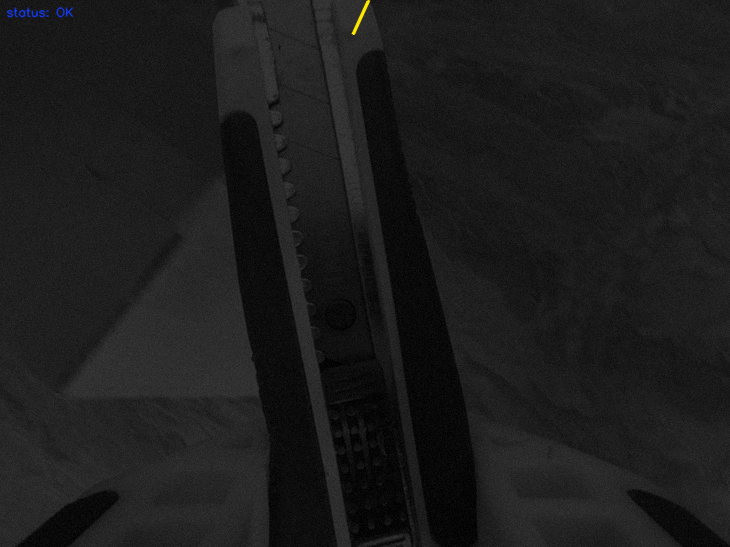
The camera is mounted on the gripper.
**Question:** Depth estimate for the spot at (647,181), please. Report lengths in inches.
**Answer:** 11.6

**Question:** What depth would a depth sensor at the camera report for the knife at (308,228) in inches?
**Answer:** 3.1

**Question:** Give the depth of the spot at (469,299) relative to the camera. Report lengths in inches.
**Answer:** 11.5

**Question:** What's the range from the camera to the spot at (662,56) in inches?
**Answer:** 12.5

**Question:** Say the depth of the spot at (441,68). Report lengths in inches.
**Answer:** 13.5

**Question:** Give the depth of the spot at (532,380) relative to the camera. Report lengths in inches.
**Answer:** 10.7

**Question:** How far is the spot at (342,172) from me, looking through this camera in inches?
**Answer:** 3.1

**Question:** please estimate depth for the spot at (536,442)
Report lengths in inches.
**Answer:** 3.0

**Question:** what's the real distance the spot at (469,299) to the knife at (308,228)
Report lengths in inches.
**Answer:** 9.0

